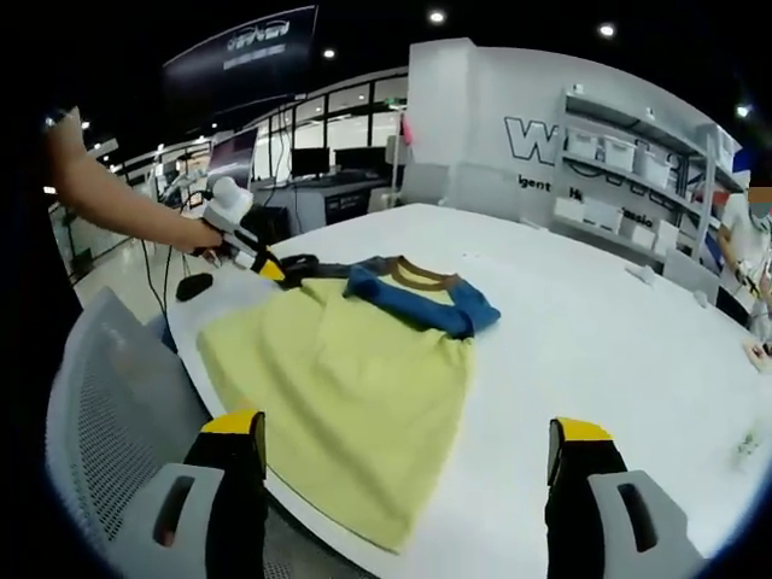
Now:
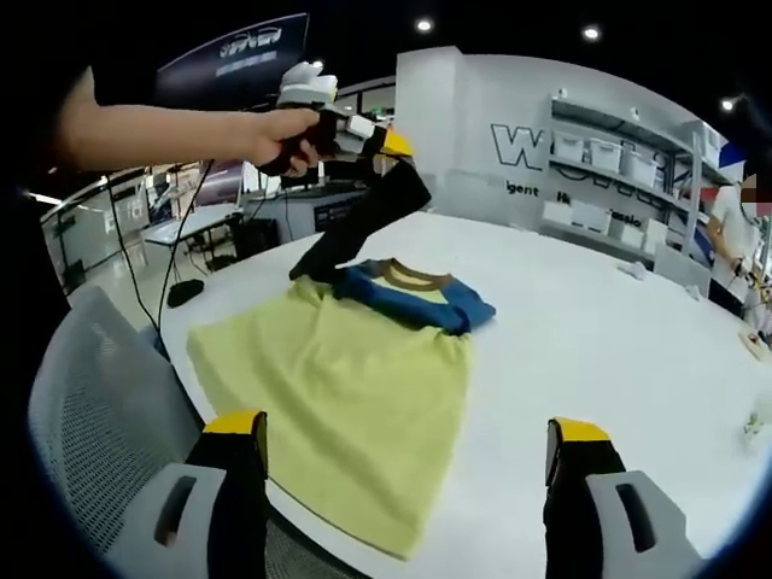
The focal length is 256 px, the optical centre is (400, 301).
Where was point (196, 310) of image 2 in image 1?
[204, 305]
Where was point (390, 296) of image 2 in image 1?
[395, 295]
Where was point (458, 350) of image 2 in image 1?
[461, 354]
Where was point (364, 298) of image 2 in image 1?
[370, 297]
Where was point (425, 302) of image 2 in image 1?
[431, 302]
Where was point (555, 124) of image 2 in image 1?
[569, 120]
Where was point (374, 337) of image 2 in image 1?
[378, 337]
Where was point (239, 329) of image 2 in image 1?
[247, 325]
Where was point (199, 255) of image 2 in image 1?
hidden
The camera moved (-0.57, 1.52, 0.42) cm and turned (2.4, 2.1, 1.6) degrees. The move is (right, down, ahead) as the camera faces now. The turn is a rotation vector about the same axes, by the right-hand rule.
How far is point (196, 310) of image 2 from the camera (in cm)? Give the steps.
Same point in image 1: (204, 305)
Lens distortion: too large to triangulate
Depth by eye: about 36.8 cm
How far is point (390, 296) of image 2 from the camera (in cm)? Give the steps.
Same point in image 1: (395, 295)
Lens distortion: small
Without the rotation = (395, 295) rotated by (-2.4, -2.1, -1.6) degrees = (386, 306)
Parallax in y = 306 - 296 = 10 px
Pixels from centre = 306 - 301 = 5 px
Depth = (focal length * move down - pixels from centre * move ahead) / parallax = (256 * 1.52 - 5 * 0.42) / 10 = (389.12 - 2.1) / 10 = 387.02 / 10 = 38.7 cm
